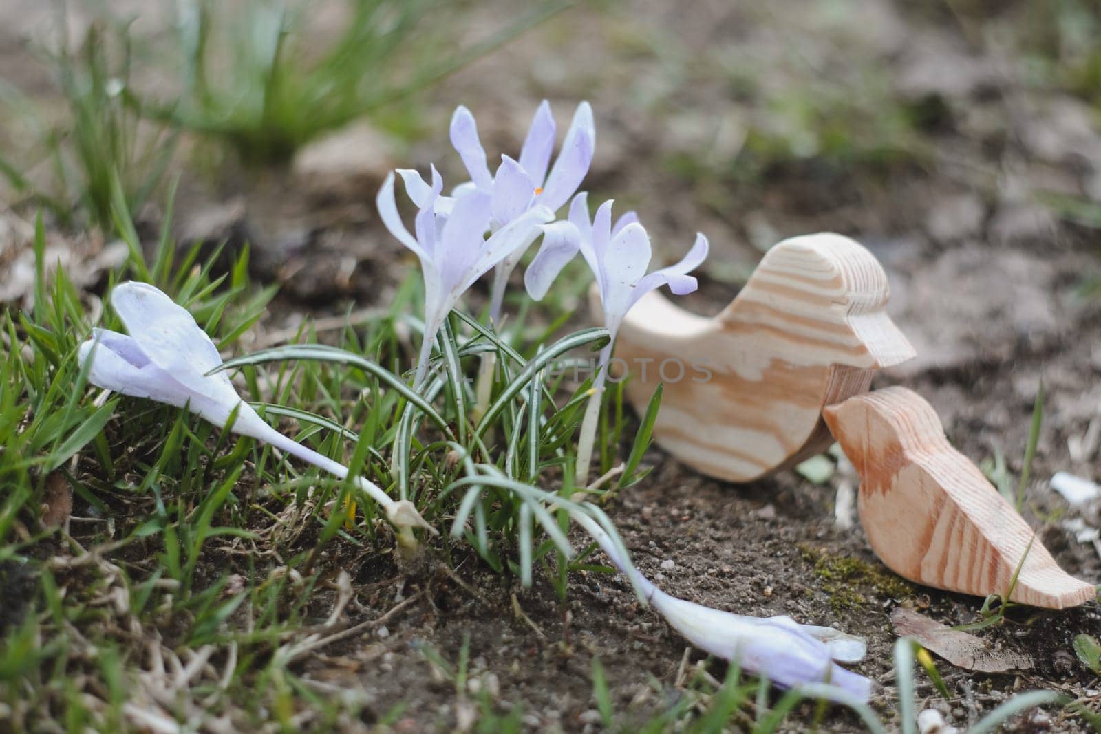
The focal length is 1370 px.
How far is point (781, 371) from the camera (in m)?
0.341
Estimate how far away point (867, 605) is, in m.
0.327
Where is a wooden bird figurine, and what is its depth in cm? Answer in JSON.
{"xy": [762, 357], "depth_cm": 34.5}
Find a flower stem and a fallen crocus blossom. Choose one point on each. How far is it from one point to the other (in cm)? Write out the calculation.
Flower stem: pixel (339, 470), depth ≈ 29.6 cm
Fallen crocus blossom: pixel (190, 381), depth ≈ 29.2 cm
Offset in the image plane ≈ 3.7 cm
Depth offset = 29.6 - 29.2 = 0.4 cm
Straight-line distance = √(offset in the image plane² + depth offset²) = √(3.7² + 0.4²) = 3.7 cm
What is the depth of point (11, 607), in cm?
27.3
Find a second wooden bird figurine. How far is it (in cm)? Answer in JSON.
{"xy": [941, 506], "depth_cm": 31.4}
